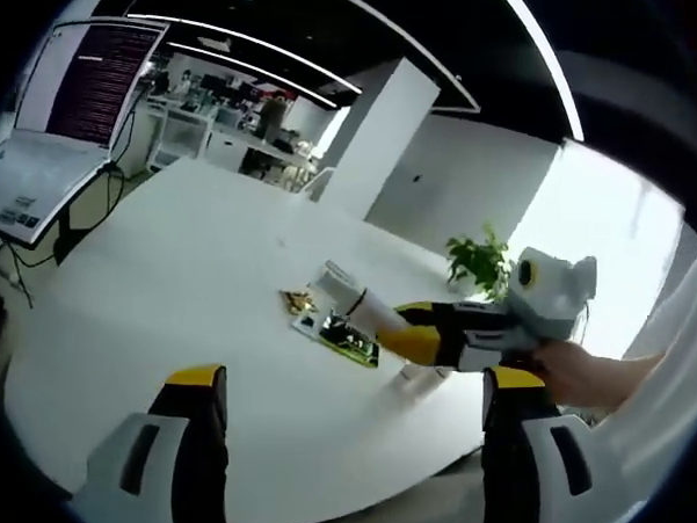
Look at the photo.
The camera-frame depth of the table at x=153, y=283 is 11.5 inches.
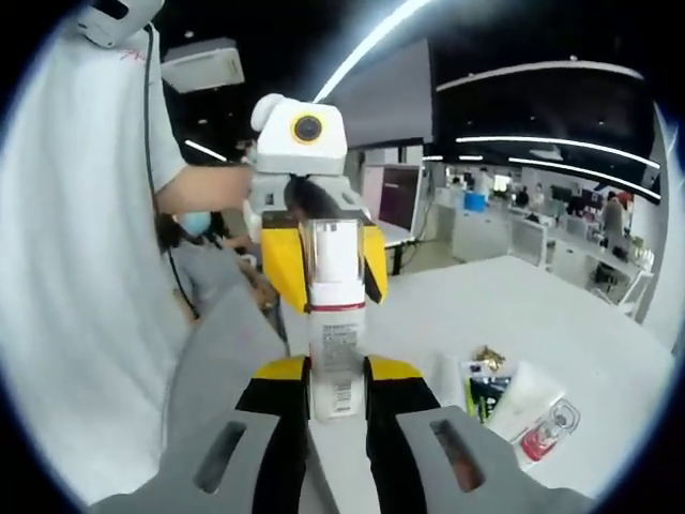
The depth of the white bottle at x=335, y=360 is 4.0 inches.
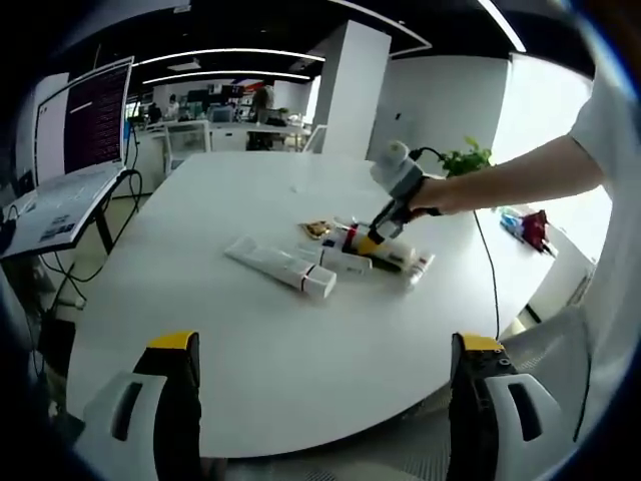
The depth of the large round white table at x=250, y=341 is 8.6 inches.
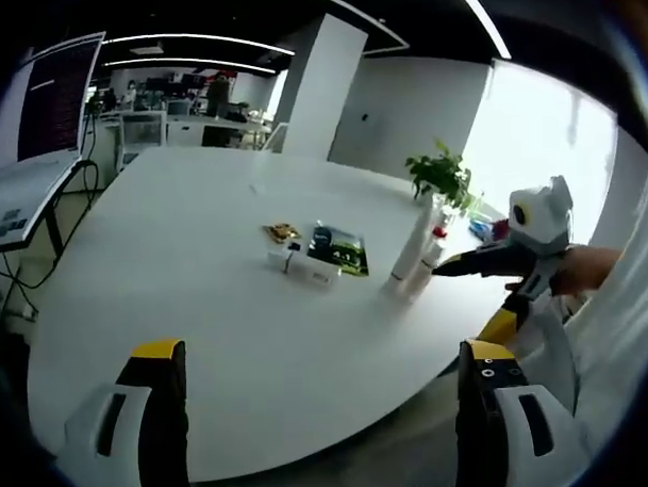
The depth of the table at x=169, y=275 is 10.5 inches.
